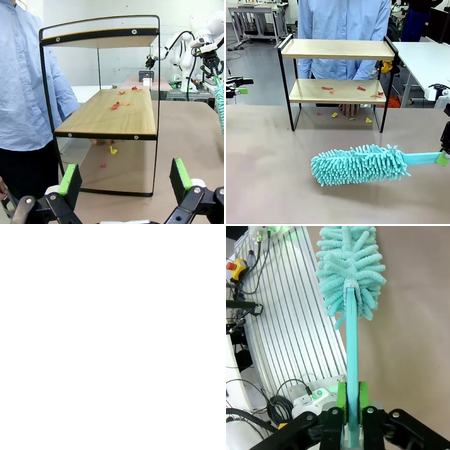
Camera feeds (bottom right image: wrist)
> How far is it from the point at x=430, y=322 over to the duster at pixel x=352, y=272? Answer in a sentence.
It comes to 0.220 m.
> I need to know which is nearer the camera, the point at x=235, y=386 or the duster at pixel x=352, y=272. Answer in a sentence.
The duster at pixel x=352, y=272 is closest.
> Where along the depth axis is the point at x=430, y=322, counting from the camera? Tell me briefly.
Looks like 0.284 m.
